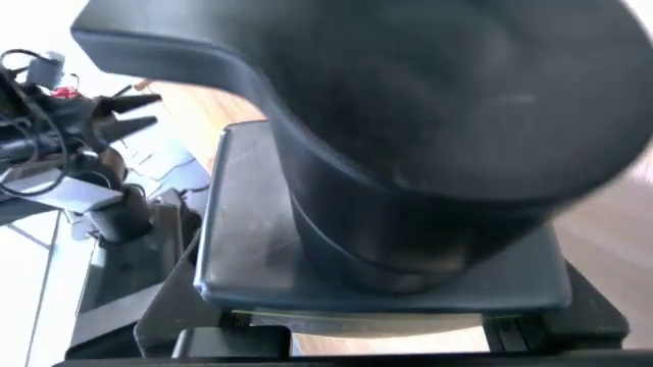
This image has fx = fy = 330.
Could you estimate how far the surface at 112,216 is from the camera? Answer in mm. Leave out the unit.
489
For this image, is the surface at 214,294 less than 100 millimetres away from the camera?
yes
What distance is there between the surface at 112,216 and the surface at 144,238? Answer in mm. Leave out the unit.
59
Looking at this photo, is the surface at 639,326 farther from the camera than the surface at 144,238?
no
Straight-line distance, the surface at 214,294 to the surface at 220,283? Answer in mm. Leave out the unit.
2
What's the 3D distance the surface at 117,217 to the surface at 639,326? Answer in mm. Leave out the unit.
650
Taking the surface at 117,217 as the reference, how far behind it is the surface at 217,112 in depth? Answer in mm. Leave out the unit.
398
